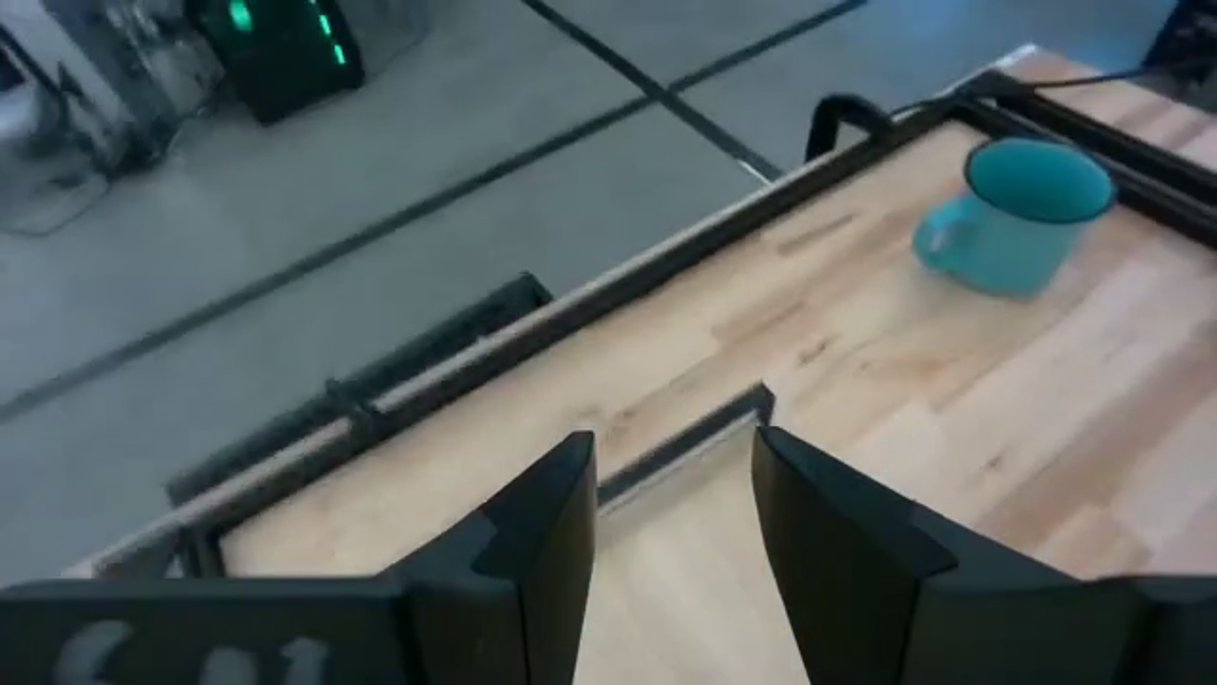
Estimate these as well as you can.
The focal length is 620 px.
The teal mug: how wide? Reply in plain English.
Measured across, the teal mug comes to 10.2 centimeters.
Estimate how far from the lens the teal mug is. Reply in plain English.
The teal mug appears at a camera distance of 47.8 centimeters.
